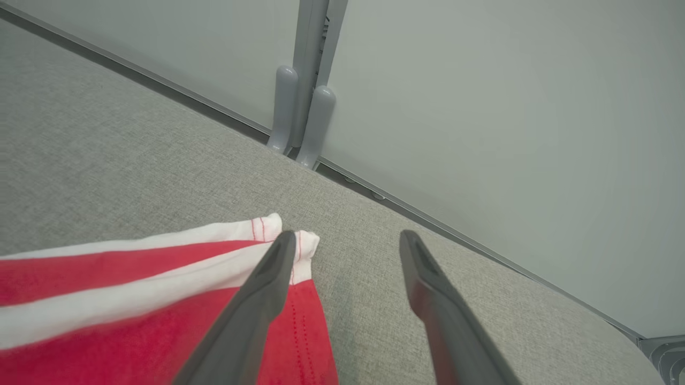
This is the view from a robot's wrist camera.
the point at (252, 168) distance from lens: 0.195 metres
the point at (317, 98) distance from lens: 0.448 metres
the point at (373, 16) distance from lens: 0.331 metres
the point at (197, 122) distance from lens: 0.205 metres
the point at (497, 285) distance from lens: 0.208 metres
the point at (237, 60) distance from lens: 0.454 metres
